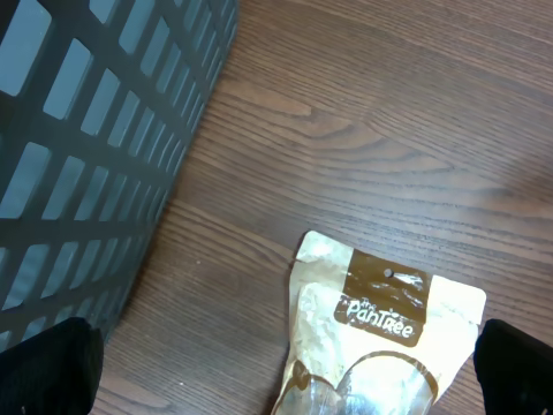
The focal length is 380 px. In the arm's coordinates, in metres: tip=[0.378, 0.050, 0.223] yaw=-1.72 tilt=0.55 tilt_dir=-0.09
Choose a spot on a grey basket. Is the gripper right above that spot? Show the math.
Grey basket: at (60, 85)
Where the gripper would land: (283, 273)
Offset right in the picture ≈ -0.072 m
Offset up in the picture ≈ 0.076 m
Picture right, in the arm's axes = (cos(yaw), sin(yaw)) = (cos(-1.72), sin(-1.72)) = (-0.149, -0.989)
Picture up, in the arm's axes = (-sin(yaw), cos(yaw)) = (0.989, -0.149)
Move = offset right × picture right + offset up × picture up = -0.072 × (-0.149, -0.989) + 0.076 × (0.989, -0.149) = (0.086, 0.060) m
Target = tip + move = (0.378, 0.050) + (0.086, 0.060) = (0.464, 0.110) m
Length of the move = √(0.086² + 0.060²) = 0.105 m
Lined up (within 0.02 m)? 0.105 ≥ 0.02, so no
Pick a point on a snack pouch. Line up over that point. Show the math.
Snack pouch: at (385, 318)
Where the gripper would land: (283, 273)
Offset right in the picture ≈ 0.082 m
Offset up in the picture ≈ -0.033 m
Picture right, in the arm's axes = (cos(yaw), sin(yaw)) = (cos(-1.72), sin(-1.72)) = (-0.149, -0.989)
Picture up, in the arm's axes = (-sin(yaw), cos(yaw)) = (0.989, -0.149)
Move = offset right × picture right + offset up × picture up = 0.082 × (-0.149, -0.989) + (-0.033) × (0.989, -0.149) = (-0.045, -0.076) m
Target = tip + move = (0.378, 0.050) + (-0.045, -0.076) = (0.333, -0.026) m
Length of the move = √((-0.045)² + (-0.076)²) = 0.088 m
Lined up before the move (within 0.02 m)? 0.088 ≥ 0.02, so no
